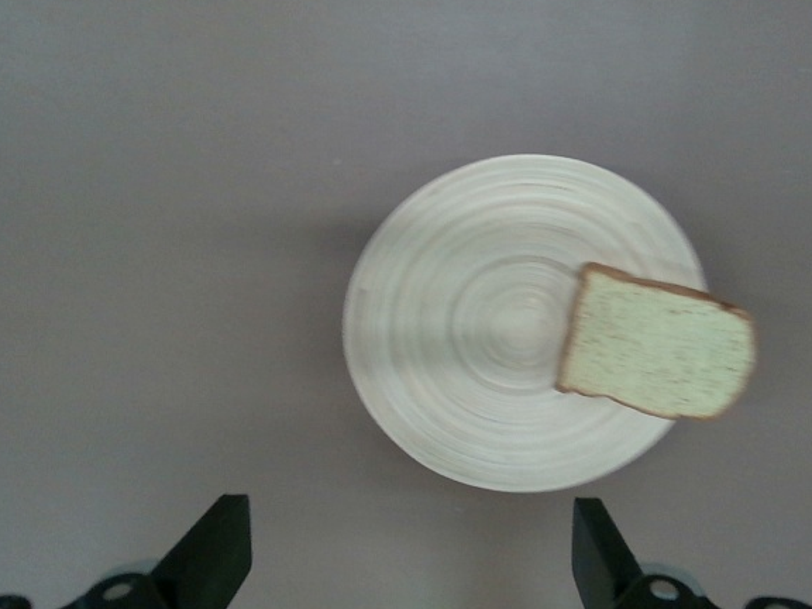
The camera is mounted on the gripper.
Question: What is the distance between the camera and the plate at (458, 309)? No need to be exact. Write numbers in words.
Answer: Forty-seven centimetres.

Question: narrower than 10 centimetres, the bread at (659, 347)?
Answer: No.

